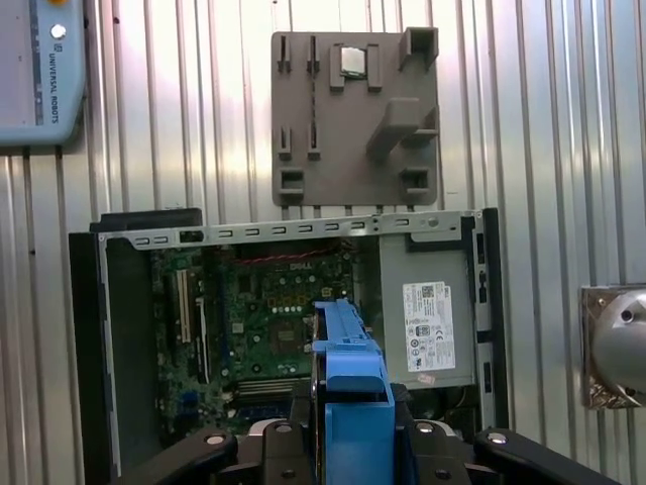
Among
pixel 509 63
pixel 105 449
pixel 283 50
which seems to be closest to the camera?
pixel 105 449

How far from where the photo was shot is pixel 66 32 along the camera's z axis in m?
0.460

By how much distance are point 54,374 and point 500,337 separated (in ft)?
1.703

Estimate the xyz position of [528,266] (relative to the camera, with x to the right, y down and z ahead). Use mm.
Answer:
(270, 23, 518)

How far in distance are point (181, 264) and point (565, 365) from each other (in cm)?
51.1

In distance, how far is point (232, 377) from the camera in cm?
48.7

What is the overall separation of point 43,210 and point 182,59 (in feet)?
0.848

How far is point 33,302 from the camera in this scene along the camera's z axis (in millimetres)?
496

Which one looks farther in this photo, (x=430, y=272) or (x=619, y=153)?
(x=619, y=153)

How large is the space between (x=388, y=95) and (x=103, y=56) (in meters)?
0.363

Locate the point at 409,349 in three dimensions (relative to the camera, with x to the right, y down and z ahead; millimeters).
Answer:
(78, 89, 353)

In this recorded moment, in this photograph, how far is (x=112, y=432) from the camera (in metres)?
0.332

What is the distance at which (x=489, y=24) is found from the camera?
0.517 metres

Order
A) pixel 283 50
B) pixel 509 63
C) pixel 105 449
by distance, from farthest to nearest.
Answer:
pixel 509 63
pixel 283 50
pixel 105 449

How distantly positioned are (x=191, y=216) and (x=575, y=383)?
1.716 feet

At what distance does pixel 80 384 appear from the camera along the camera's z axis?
326 mm

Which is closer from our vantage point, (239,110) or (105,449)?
(105,449)

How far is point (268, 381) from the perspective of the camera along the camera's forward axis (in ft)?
1.589

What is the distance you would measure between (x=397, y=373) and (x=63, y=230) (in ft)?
1.438

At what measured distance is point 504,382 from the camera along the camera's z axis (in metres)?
0.343

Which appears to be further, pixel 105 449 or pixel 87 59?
pixel 87 59

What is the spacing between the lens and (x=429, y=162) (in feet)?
1.662

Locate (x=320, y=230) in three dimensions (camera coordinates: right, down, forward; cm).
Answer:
(-0.1, -1.5, 33.5)
